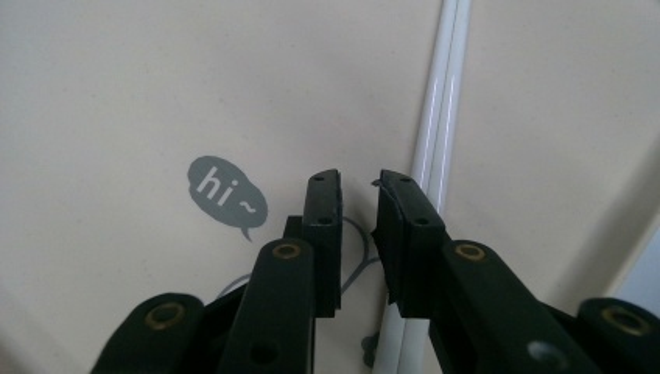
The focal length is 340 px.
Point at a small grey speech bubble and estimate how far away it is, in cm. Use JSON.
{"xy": [226, 194], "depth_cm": 11.6}
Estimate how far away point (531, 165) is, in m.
0.122
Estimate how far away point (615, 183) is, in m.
0.123
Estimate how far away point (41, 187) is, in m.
0.114
